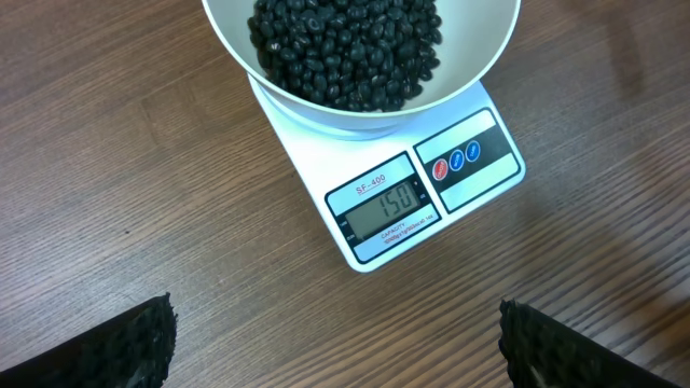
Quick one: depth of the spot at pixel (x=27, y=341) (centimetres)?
23.2 cm
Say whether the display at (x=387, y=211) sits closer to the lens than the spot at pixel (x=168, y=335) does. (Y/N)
N
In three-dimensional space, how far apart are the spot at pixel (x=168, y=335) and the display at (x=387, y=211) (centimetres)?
17.3 cm
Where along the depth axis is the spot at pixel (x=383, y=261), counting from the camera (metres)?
0.244 m
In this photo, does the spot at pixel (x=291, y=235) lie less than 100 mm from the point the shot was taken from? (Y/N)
N
